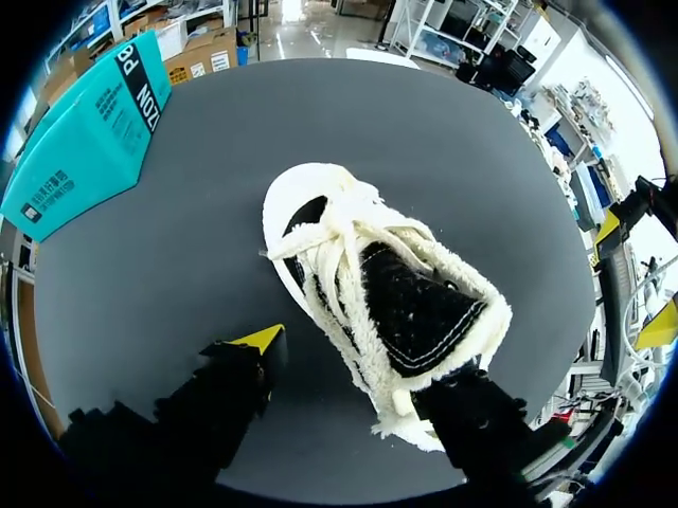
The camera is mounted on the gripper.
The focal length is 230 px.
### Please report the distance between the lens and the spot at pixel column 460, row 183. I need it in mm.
247

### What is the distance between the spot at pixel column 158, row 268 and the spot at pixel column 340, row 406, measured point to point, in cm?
20.1

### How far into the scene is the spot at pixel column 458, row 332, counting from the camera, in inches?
2.4

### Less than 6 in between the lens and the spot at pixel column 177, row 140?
no

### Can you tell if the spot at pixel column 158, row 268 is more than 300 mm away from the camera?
no

